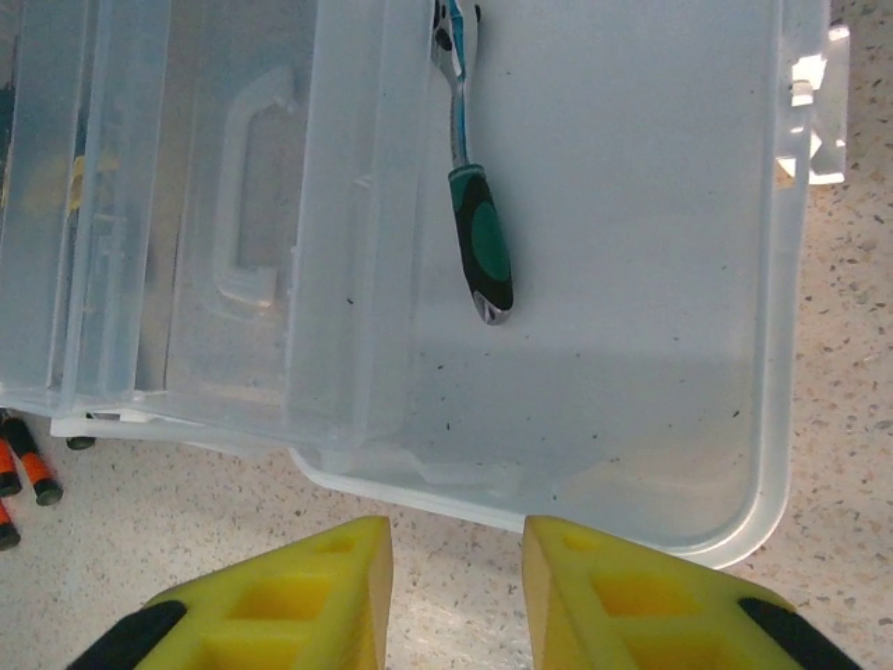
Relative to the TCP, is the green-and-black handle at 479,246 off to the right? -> yep
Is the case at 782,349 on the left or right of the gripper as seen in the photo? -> right
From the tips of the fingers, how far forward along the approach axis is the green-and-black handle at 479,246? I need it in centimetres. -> 14.5
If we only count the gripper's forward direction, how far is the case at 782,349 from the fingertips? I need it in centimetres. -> 4.2
